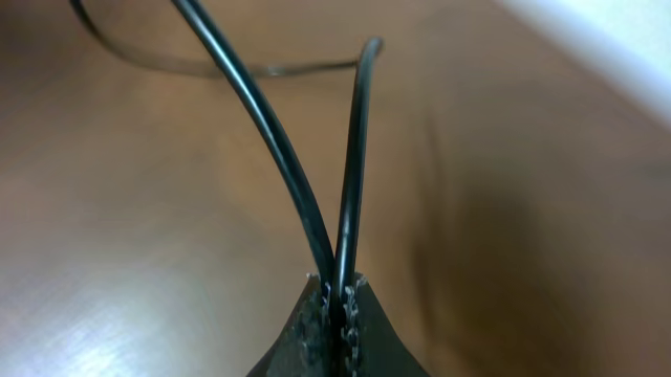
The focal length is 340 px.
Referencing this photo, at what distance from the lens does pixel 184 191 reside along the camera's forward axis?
0.235 meters

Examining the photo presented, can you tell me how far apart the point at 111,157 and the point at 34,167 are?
4.9 centimetres

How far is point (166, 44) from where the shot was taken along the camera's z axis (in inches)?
10.45

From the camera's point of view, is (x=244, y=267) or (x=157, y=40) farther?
(x=157, y=40)

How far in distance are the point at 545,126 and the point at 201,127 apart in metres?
0.278

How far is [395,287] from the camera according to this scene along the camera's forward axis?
233mm

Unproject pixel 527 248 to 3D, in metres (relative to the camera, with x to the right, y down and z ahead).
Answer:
(0.146, 0.046, 0.252)

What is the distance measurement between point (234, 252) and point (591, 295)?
260mm

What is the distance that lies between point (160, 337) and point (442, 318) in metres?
0.183

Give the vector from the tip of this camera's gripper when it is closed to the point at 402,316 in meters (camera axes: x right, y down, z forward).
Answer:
(0.047, 0.053, 0.133)

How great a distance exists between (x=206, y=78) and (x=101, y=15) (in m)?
0.100

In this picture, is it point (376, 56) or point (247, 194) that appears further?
point (376, 56)

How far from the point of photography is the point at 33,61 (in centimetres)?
24.9

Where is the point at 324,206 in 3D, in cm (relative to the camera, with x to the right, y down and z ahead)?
(-0.6, 1.4, 24.3)

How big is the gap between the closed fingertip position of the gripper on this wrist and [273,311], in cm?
13.9

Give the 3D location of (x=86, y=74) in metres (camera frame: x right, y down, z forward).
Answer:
(-0.183, -0.084, 0.251)

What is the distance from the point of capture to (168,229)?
0.743 feet

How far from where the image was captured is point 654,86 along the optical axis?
0.310 m

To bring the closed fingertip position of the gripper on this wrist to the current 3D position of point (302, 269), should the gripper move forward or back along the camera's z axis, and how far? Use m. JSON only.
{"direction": "forward", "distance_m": 0.135}

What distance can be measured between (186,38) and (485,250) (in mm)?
283

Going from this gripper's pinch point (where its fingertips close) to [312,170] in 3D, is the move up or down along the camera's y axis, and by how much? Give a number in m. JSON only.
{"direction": "up", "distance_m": 0.047}

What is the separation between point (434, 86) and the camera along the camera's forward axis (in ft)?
0.927

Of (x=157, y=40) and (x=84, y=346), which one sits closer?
(x=84, y=346)

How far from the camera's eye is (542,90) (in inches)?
11.58

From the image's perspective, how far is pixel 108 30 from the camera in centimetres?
26.3
